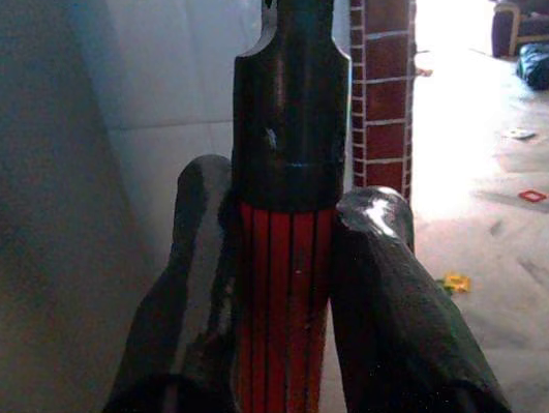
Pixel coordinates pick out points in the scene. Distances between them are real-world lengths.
The estimated distance from the point at <406, 169> to the point at <296, 39> is 46.8cm.
The estimated distance from the point at <329, 110> to the point at <382, 293> is 3.2cm.
The estimated distance from the point at <297, 369> to the point at <127, 96> is 49.3cm.
Measured from the camera, the point at <406, 169> is 51.0cm away.
